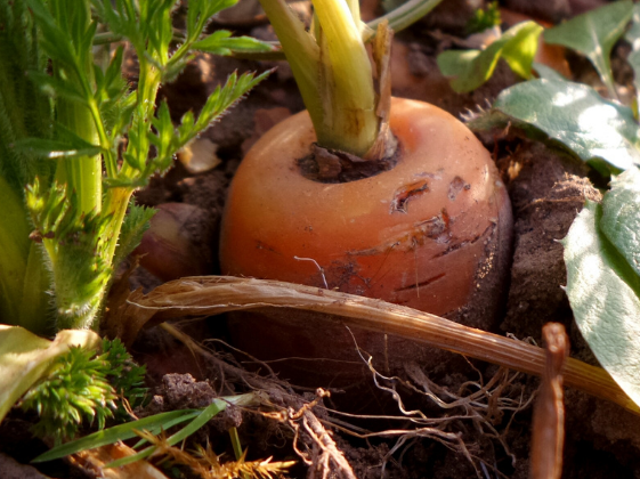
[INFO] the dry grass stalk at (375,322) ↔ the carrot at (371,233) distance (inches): 0.6
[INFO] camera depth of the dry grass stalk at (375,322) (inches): 5.8
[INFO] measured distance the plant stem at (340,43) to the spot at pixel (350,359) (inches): 2.0
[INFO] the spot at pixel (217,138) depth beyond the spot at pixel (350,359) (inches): 1.7
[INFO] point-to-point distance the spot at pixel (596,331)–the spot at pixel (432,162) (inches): 1.6
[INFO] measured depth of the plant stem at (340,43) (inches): 6.2
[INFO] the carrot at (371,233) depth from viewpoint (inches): 6.1
